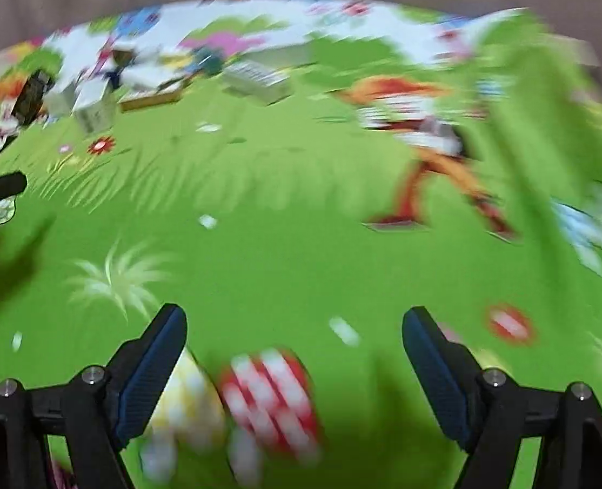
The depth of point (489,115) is 29 cm.
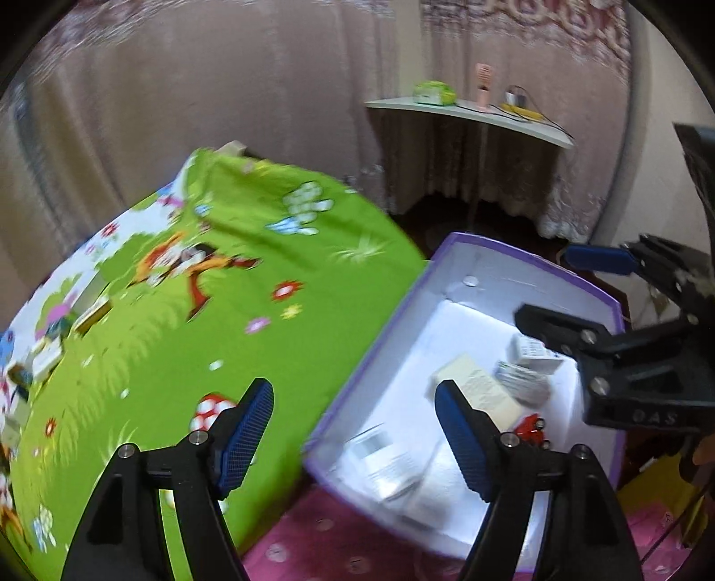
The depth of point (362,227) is 33 cm.
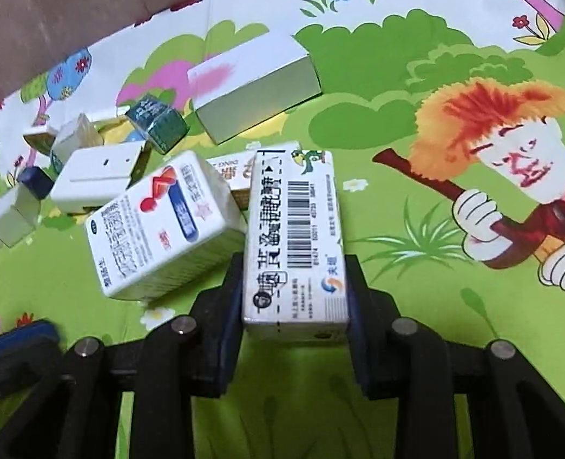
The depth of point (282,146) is 21 cm.
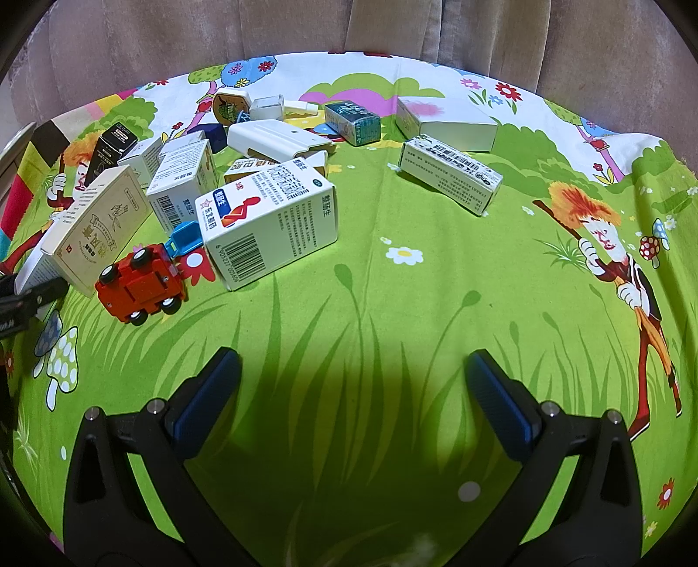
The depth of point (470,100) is 28 cm.
